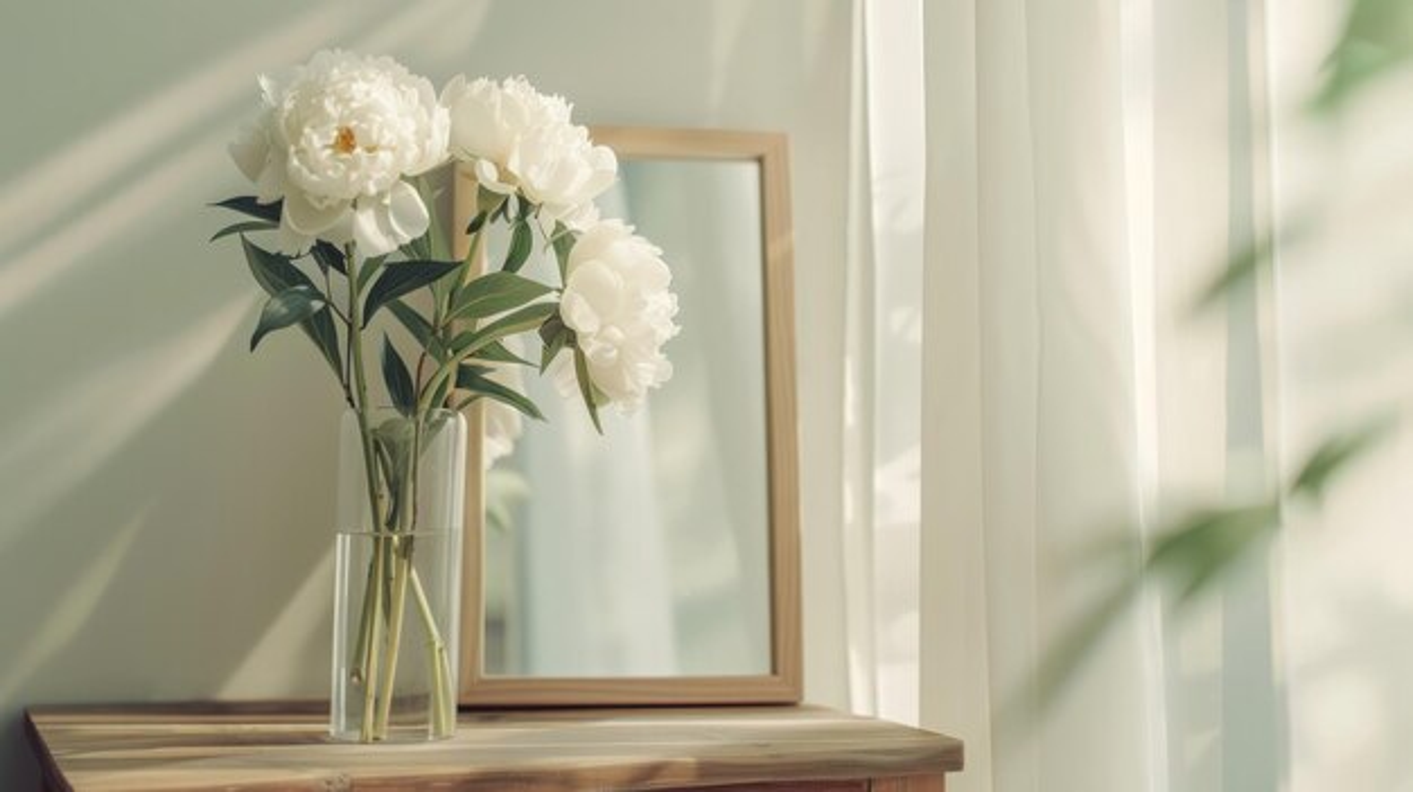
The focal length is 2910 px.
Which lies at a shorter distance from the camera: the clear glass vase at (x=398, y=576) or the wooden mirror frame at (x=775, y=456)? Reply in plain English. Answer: the clear glass vase
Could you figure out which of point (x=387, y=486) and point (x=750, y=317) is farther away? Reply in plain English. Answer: Point (x=750, y=317) is farther.
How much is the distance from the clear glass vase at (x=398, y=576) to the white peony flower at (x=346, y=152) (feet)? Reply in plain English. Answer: Around 1.0 feet, point to point.
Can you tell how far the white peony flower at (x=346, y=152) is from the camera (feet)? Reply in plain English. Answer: About 6.4 feet.
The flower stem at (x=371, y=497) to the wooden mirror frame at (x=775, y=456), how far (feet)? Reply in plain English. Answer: Roughly 1.4 feet.
